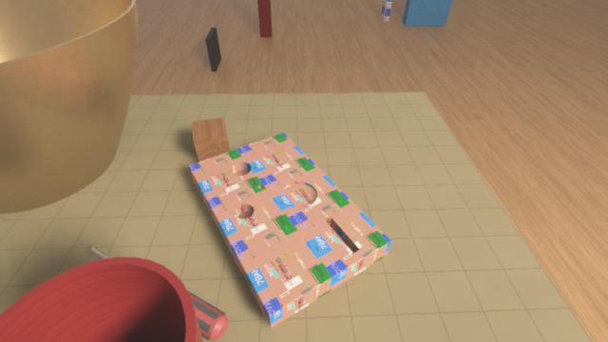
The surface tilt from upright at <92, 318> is 5 degrees.
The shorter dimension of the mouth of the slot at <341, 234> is 0.6 centimetres.
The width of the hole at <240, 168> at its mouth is 1.9 centimetres.
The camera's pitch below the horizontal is 43 degrees.
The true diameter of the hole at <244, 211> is 1.5 centimetres.
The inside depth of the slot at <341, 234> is 1.1 centimetres.
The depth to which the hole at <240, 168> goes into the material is 1.0 centimetres.
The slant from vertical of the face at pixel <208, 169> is 90 degrees.
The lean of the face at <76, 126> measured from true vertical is 25 degrees.
